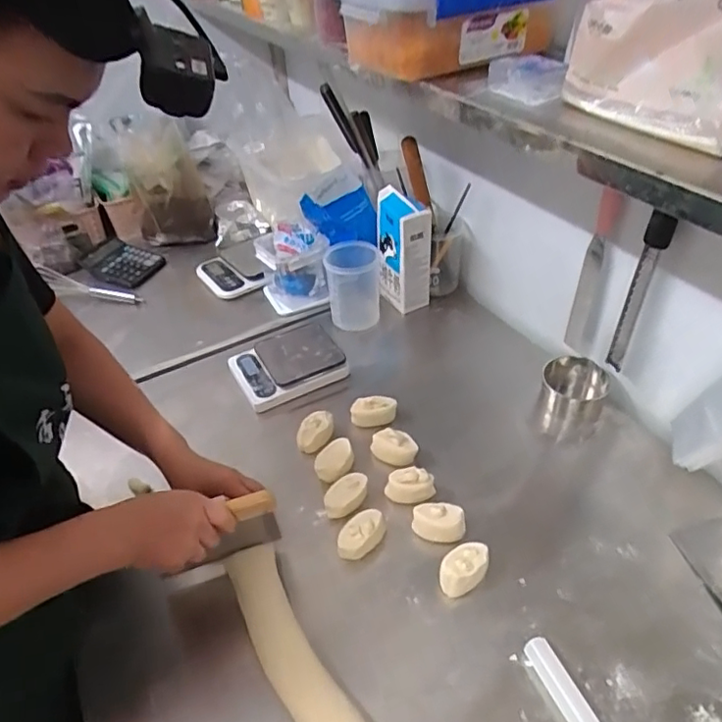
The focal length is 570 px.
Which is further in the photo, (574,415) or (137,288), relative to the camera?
(137,288)

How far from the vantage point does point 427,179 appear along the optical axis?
1017 mm

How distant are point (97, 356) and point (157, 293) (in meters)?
0.48

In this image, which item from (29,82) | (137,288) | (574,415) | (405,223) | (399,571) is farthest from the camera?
(137,288)

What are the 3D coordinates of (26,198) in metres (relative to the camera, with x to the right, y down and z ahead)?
(-0.685, -0.333, 1.165)

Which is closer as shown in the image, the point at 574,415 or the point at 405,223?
the point at 574,415

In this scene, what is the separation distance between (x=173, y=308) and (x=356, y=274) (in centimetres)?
41.2

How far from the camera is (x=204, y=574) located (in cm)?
71.0

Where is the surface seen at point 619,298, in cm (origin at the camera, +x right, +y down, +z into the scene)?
(35.8, -8.6, 78.7)

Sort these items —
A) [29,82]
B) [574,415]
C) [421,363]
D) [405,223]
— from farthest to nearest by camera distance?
[421,363] → [405,223] → [574,415] → [29,82]

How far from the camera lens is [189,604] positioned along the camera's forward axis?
0.69 metres

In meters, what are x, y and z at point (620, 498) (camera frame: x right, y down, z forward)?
(0.436, 0.232, 0.956)

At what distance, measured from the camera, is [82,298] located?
3.797 feet

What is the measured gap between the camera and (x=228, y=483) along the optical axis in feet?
2.49

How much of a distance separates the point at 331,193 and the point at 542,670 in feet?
2.82

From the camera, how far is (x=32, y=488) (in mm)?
491

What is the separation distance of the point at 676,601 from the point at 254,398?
62.9 centimetres

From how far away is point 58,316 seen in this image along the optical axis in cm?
70.1

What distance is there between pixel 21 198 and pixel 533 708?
1243mm

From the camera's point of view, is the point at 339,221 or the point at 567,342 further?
the point at 339,221

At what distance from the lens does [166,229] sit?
4.350ft

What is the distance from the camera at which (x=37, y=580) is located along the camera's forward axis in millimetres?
497

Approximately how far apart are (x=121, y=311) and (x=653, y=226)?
0.98 metres
